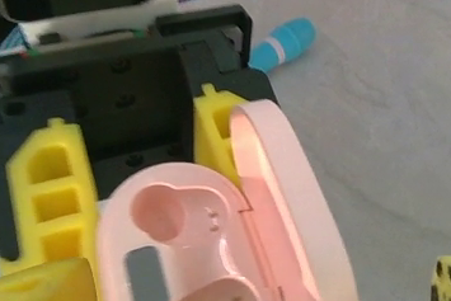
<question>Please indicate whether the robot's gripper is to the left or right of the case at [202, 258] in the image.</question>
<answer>Right</answer>
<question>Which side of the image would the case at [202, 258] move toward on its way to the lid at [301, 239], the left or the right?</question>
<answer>Right</answer>
